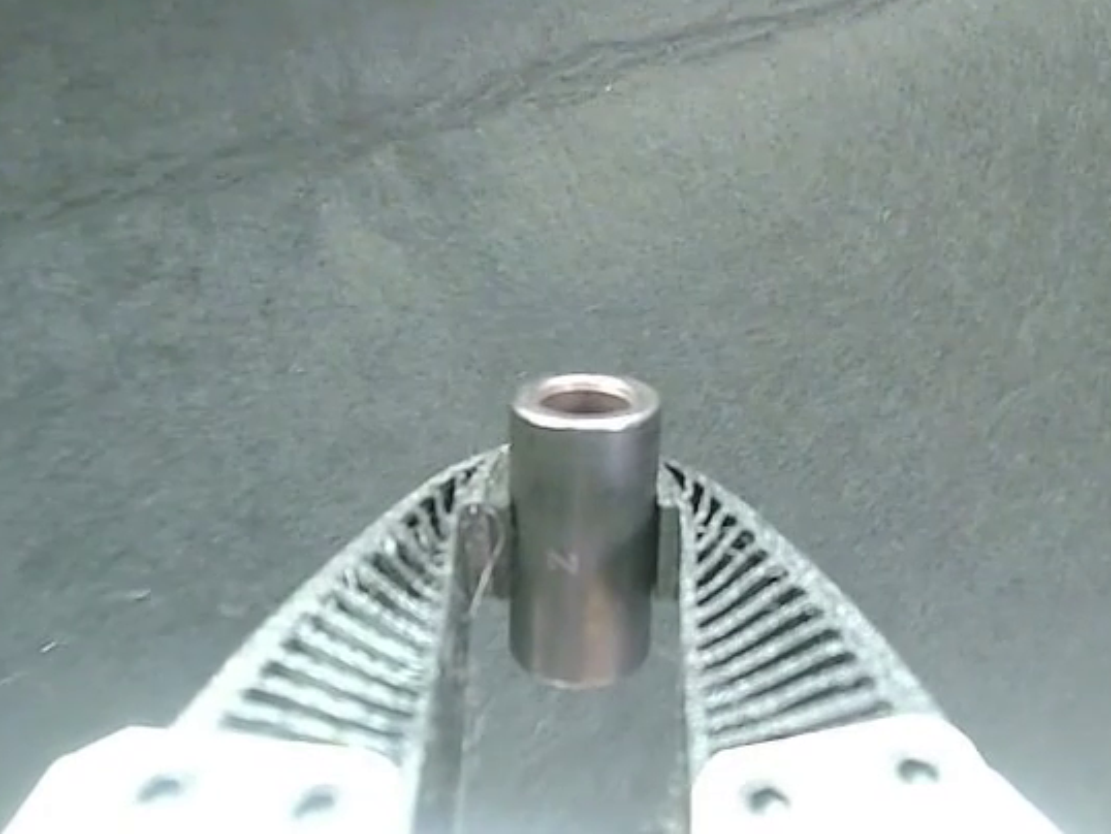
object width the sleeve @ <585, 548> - 20 mm
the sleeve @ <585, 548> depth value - 118 mm
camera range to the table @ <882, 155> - 303 mm
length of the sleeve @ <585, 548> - 41 mm
